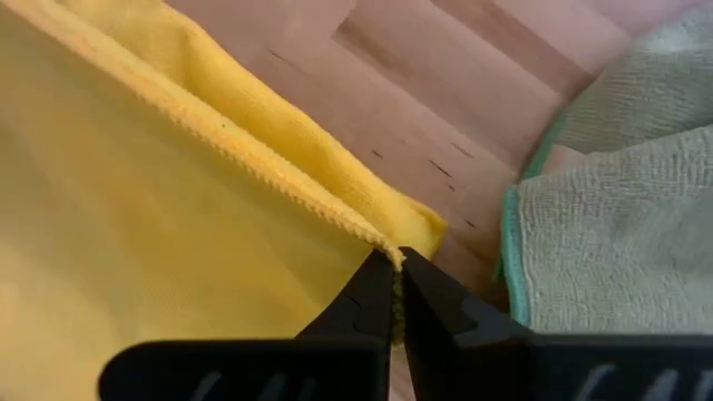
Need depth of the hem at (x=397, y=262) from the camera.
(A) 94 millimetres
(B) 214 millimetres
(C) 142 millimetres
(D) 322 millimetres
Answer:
(A)
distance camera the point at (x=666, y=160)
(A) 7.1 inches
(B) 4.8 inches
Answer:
(B)
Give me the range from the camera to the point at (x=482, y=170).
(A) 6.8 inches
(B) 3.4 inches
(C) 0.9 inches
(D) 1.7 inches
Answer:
(A)
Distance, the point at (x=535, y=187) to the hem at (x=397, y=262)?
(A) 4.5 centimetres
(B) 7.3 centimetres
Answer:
(B)
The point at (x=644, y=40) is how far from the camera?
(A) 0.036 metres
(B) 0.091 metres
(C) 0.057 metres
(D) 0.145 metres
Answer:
(D)
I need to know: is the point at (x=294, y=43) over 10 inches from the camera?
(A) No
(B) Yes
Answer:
(A)
